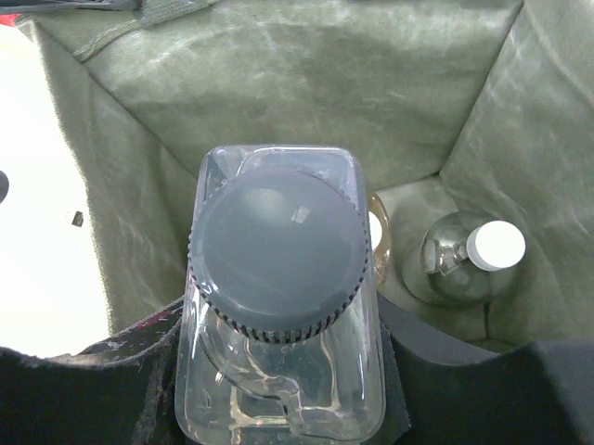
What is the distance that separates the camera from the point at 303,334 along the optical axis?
0.070m

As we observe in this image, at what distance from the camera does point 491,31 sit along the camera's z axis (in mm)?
199

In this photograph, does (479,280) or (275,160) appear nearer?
(275,160)

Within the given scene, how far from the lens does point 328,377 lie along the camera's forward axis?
76mm

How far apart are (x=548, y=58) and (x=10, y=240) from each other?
22.14 inches

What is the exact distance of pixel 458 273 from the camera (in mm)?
274

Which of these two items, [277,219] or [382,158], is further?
[382,158]

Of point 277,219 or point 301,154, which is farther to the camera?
point 301,154

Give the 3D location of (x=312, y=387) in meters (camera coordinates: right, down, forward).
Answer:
(0.003, 0.034, 0.076)

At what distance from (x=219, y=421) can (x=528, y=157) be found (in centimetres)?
23.6

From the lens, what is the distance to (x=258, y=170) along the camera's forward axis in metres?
0.077

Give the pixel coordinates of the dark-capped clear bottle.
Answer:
(276, 245)

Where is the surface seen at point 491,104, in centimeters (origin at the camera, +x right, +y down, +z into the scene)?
(13.0, -8.1, 24.0)

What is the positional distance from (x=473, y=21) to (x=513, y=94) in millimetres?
51

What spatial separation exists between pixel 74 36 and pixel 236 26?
8.4cm

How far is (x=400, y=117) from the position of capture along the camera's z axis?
0.288 metres

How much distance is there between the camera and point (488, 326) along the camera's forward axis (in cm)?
32.0

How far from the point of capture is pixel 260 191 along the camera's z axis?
0.244 ft
